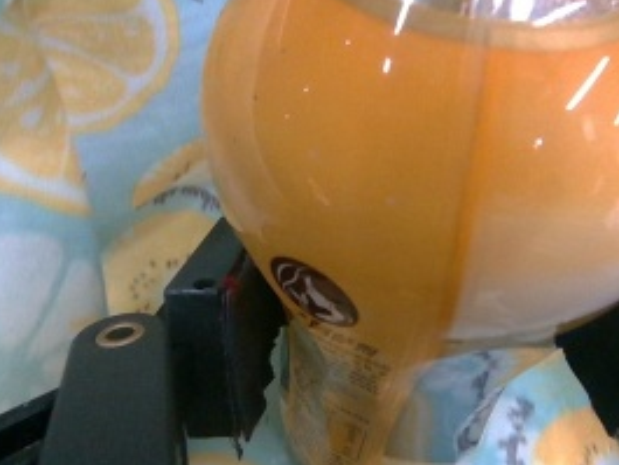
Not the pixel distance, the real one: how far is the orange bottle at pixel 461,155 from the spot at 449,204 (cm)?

0.6 centimeters.

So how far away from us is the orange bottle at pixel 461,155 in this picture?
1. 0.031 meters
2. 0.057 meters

2

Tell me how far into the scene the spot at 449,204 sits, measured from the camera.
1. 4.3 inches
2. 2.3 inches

2

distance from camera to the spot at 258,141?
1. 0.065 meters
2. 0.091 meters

1

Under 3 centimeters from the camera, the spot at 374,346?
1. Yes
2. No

2

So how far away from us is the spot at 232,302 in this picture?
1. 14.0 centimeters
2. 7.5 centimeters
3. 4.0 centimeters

2

